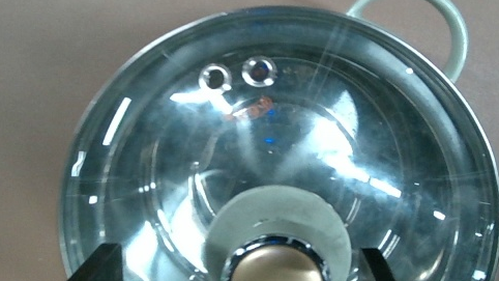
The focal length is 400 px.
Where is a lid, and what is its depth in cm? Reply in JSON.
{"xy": [411, 153], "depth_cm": 22.2}
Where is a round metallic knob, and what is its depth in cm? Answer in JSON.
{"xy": [277, 280], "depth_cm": 15.7}
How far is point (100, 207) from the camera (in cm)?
22.8
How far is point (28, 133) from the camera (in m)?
0.348
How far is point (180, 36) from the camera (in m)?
0.201
